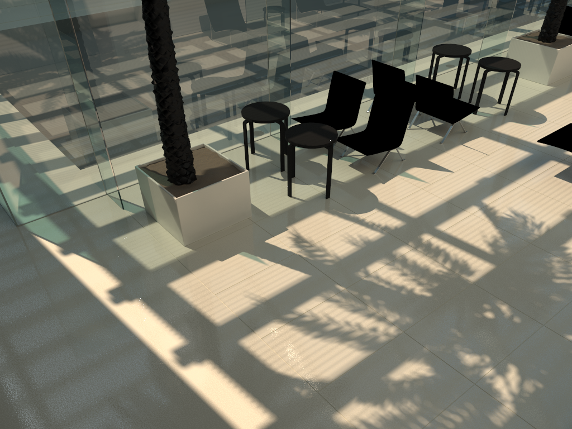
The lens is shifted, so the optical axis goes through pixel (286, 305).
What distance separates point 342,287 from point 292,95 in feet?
13.5

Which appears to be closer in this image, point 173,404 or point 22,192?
point 173,404

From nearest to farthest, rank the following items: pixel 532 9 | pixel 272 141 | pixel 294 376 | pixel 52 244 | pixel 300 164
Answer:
pixel 294 376, pixel 52 244, pixel 300 164, pixel 272 141, pixel 532 9

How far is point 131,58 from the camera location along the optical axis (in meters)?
5.94

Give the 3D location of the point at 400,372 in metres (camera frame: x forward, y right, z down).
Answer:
(4.41, 1.04, 0.61)

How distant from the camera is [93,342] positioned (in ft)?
15.5

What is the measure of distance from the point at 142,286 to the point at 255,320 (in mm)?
1366

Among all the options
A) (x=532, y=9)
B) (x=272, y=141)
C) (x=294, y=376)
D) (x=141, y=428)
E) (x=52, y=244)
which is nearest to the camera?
(x=141, y=428)

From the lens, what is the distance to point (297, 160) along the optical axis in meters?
7.36

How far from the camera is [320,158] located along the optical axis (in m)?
7.40

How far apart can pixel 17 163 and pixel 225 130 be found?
9.68ft

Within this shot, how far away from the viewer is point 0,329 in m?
4.85

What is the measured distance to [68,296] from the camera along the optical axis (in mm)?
5193

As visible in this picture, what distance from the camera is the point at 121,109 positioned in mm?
6199

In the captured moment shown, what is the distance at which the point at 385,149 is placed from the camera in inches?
274

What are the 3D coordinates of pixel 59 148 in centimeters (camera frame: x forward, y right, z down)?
(597, -278, -192)

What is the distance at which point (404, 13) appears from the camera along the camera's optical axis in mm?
8257

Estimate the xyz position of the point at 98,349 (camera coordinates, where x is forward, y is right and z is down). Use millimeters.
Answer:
(4646, -1788, 428)

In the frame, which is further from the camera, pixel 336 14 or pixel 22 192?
pixel 336 14

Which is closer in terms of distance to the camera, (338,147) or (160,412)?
(160,412)

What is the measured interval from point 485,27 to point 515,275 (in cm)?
735

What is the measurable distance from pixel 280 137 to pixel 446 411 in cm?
441

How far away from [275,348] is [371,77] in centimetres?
630
